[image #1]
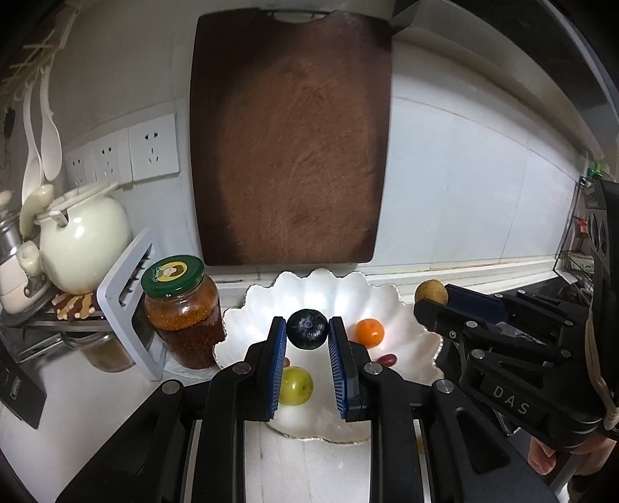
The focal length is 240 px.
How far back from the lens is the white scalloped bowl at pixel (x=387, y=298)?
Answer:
14.3 inches.
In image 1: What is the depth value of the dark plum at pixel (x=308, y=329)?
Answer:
4.6 inches.
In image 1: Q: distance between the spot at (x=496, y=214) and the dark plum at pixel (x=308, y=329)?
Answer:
20.8 inches.
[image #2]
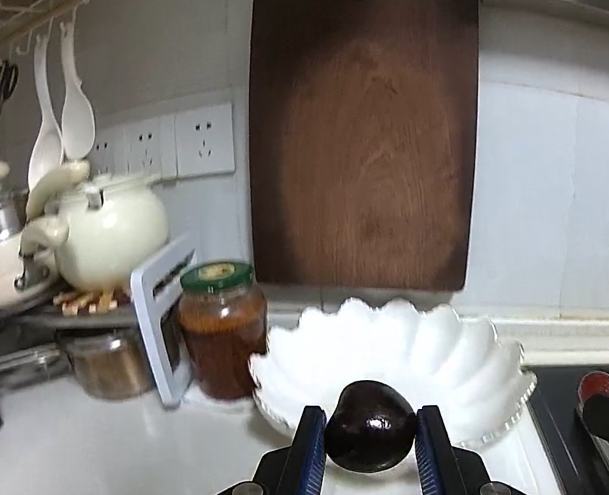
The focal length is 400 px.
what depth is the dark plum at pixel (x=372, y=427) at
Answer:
4.1 inches.
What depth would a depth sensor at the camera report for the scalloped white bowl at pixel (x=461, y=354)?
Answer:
17.6 inches.
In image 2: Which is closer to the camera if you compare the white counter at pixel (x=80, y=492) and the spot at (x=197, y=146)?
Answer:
The white counter at pixel (x=80, y=492).
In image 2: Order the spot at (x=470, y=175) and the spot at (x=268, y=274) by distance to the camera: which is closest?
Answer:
The spot at (x=470, y=175).
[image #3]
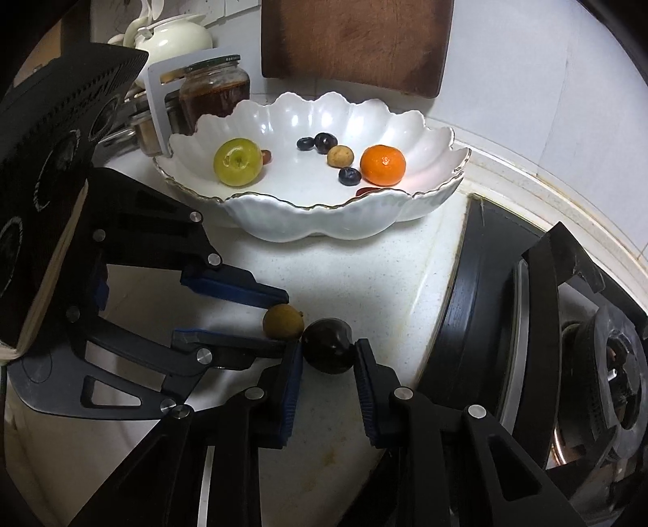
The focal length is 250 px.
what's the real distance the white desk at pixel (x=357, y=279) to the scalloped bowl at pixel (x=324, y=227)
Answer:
1.9 inches.
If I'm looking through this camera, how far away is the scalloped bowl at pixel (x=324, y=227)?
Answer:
5.4 inches.
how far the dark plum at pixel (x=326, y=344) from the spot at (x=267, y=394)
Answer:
1.7 inches.
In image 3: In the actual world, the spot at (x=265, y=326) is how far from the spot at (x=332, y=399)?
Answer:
2.1 inches.
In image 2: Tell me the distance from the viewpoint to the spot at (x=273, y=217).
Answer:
19.7 inches.
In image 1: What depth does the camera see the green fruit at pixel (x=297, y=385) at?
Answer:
9.3 inches.
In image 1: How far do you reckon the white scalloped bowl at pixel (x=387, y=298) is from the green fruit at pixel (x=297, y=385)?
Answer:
8.0 inches.
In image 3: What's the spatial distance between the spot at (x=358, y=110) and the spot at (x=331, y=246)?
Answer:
8.8 inches.
